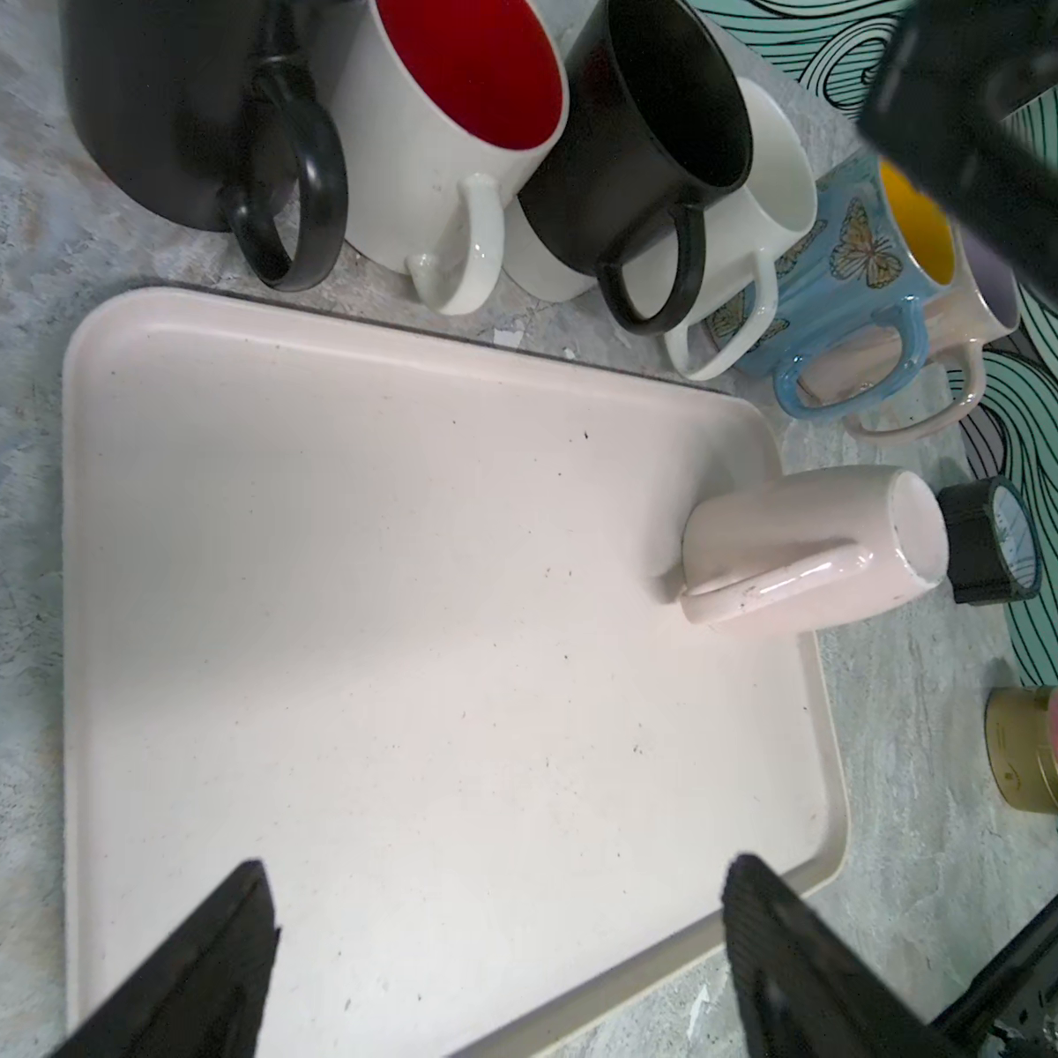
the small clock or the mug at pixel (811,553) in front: the mug
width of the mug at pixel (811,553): 7.1 cm
